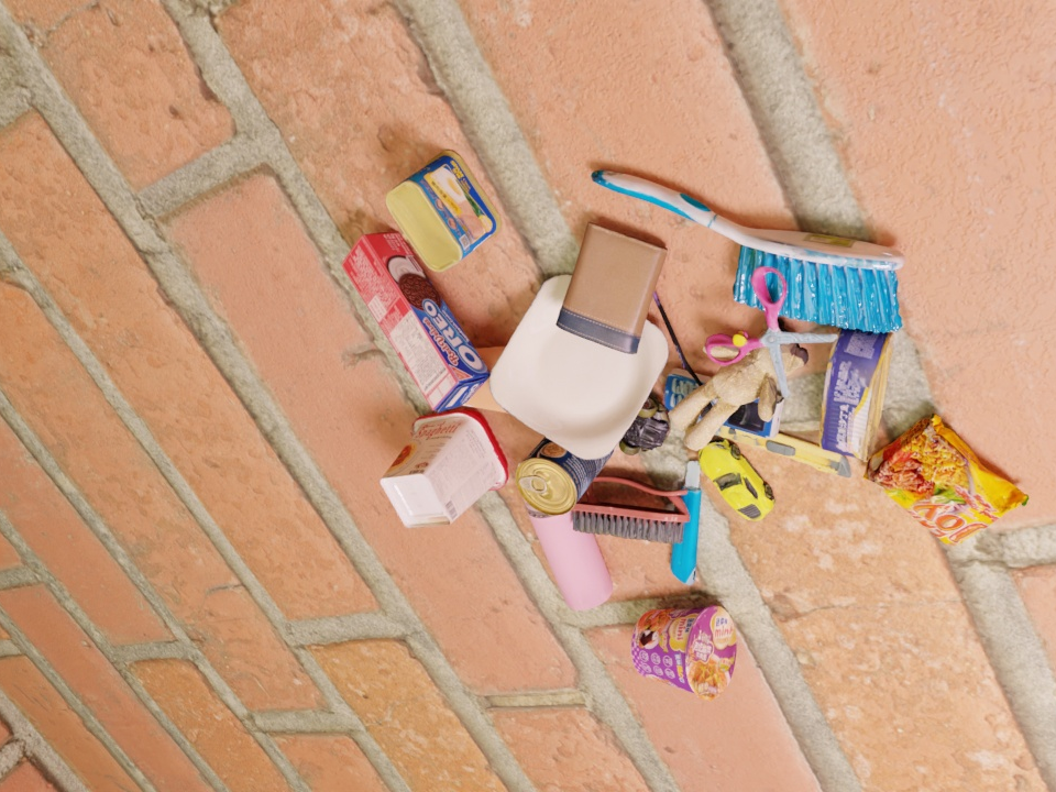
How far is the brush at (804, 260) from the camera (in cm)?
94.9
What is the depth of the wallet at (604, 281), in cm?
102.0
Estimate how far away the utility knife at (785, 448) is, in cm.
107.8
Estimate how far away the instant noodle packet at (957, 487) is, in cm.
100.2
